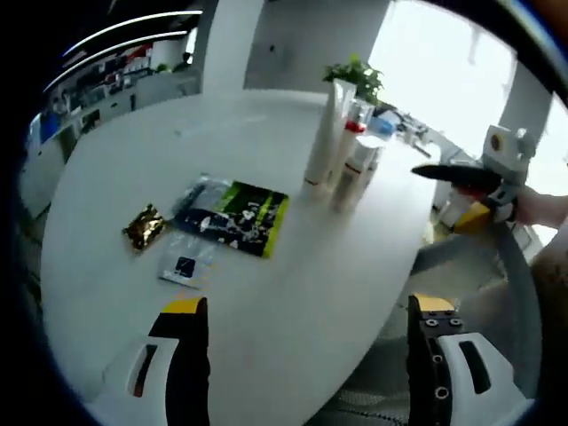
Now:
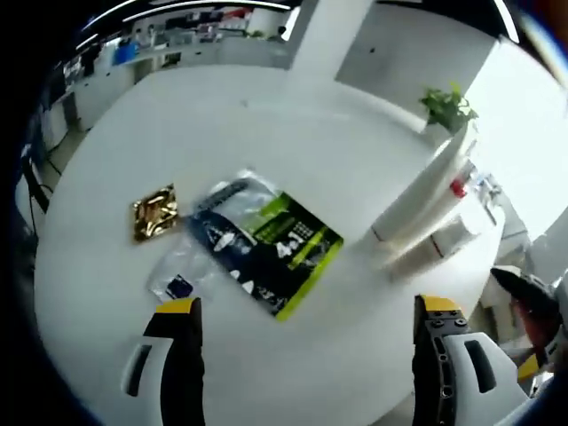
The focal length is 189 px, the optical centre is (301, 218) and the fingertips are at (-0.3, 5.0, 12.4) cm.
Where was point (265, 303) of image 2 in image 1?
[251, 250]
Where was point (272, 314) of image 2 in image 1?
[258, 256]
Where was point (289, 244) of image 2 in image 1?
[251, 209]
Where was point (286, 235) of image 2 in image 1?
[246, 205]
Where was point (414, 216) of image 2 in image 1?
[327, 156]
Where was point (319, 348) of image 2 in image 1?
[301, 271]
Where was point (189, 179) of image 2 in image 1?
[160, 196]
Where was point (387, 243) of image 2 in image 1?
[320, 185]
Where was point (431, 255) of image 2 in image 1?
[352, 176]
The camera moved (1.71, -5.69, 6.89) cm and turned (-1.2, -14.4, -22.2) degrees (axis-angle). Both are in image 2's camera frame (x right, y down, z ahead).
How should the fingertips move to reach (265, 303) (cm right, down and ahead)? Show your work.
Same point in image 1: (251, 250)
Lens distortion: too large to triangulate
Estimated depth ≈ 15.3 cm
Right of the camera ≈ -3.2 cm
Down from the camera ≈ 7.6 cm
From the fingertips = (right, down, depth) - fingertips = (-3.2, 7.6, 15.3) - (-0.3, 5.0, 12.4) = (-2.9, 2.6, 2.9) cm
Between the fingers? no
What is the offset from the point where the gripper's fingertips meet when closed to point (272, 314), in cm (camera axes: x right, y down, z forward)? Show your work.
Same point in image 1: (258, 256)
Lens distortion: too large to triangulate
Estimated depth ≈ 15.0 cm
Right of the camera ≈ -2.6 cm
Down from the camera ≈ 8.5 cm
From the fingertips = (right, down, depth) - fingertips = (-2.6, 8.5, 15.0) - (-0.3, 5.0, 12.4) = (-2.3, 3.5, 2.6) cm
Between the fingers? no
